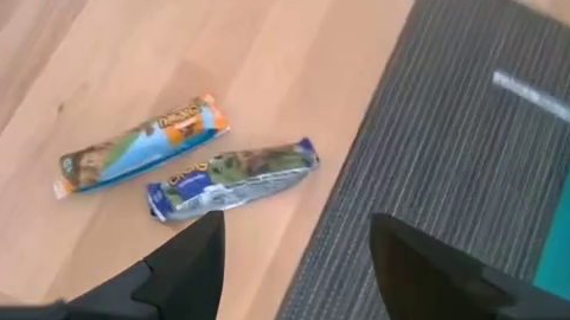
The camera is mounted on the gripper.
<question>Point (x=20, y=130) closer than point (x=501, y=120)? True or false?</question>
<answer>True</answer>
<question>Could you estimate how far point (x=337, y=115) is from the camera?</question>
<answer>About 33.6 cm</answer>
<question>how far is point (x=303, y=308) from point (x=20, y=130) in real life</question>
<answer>About 26.6 cm</answer>
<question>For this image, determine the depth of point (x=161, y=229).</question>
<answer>About 29.2 cm</answer>
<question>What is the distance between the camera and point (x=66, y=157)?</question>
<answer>About 27.2 cm</answer>
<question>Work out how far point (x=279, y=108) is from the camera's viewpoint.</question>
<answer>About 32.9 cm</answer>
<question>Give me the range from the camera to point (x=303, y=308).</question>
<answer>About 29.7 cm</answer>
